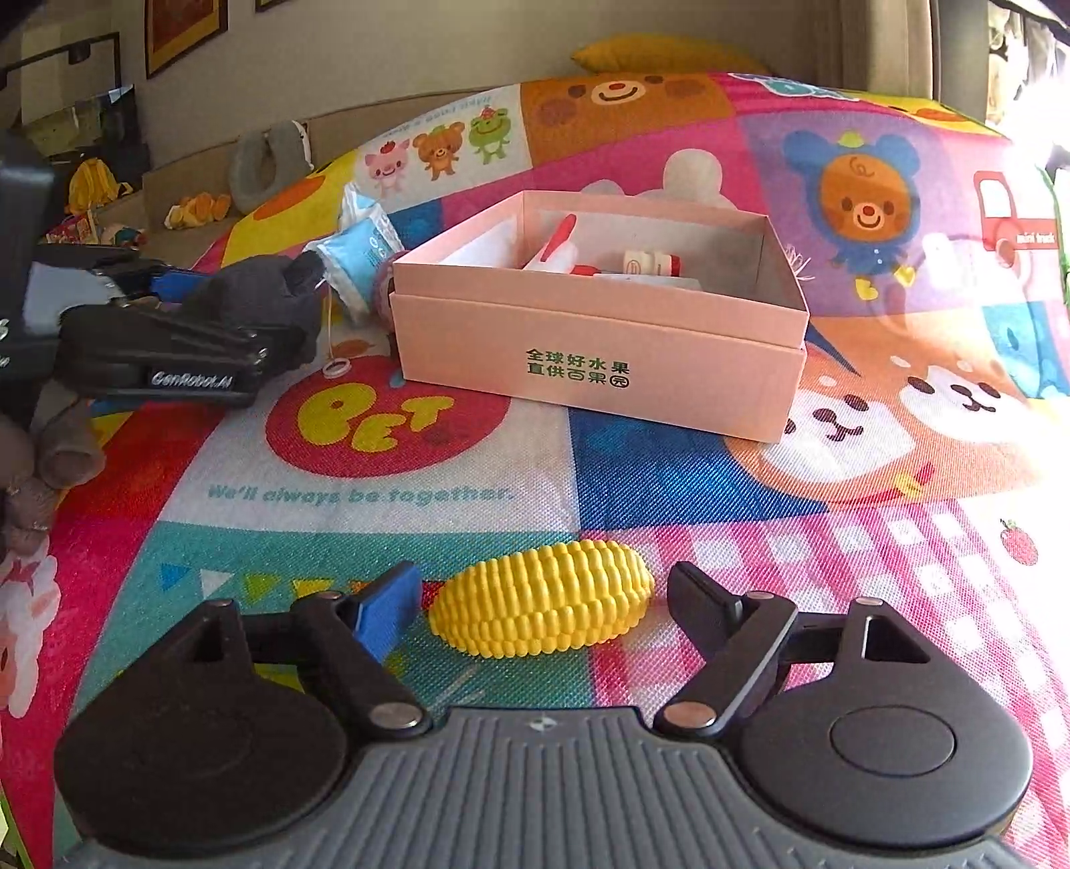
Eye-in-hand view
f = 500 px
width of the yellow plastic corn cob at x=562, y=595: 0.030 m
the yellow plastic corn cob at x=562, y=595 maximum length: 0.066 m
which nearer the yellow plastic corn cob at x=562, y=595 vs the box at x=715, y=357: the yellow plastic corn cob
